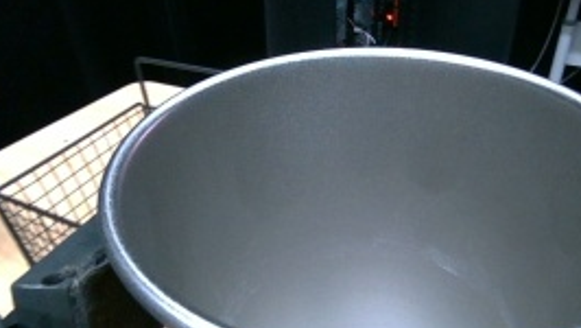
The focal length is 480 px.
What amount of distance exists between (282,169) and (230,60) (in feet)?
5.176

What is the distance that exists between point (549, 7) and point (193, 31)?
1.240 metres

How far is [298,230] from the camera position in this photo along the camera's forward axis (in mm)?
121

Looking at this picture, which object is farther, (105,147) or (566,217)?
(105,147)

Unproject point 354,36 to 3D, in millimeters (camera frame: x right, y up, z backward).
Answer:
(250, 486, -1840)

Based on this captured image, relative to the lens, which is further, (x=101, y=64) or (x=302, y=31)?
(x=302, y=31)

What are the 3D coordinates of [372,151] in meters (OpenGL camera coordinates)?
(0.020, 0.003, -0.117)

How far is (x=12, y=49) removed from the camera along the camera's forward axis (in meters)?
1.193

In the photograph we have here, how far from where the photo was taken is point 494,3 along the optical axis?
4.749 ft

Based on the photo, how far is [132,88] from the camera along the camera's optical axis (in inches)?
26.12

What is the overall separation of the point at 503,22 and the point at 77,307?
158.0 cm

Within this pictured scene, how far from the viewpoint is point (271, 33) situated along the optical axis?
151.5 cm

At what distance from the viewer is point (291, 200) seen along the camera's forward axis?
0.117 metres

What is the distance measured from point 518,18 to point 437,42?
16.88 inches

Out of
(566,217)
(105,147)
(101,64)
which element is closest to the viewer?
(566,217)

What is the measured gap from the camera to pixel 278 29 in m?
1.510

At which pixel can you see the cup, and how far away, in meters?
(387,232), 0.125 meters

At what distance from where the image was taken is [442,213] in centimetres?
11.5
